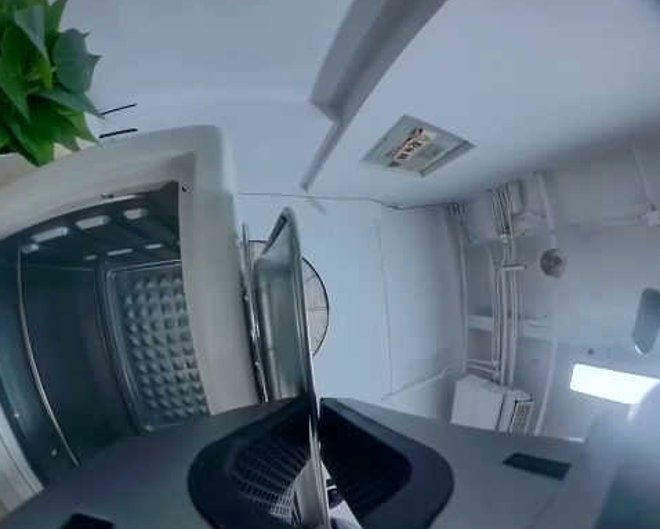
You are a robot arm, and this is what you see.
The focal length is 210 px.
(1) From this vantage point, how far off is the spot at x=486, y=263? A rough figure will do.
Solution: 181 cm
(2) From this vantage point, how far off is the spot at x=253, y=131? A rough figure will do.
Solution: 91 cm
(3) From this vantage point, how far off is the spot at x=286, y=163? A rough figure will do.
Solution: 121 cm
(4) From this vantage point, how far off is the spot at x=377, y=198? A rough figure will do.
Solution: 178 cm
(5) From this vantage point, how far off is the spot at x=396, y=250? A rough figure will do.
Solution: 185 cm
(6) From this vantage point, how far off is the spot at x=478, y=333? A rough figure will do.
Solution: 189 cm
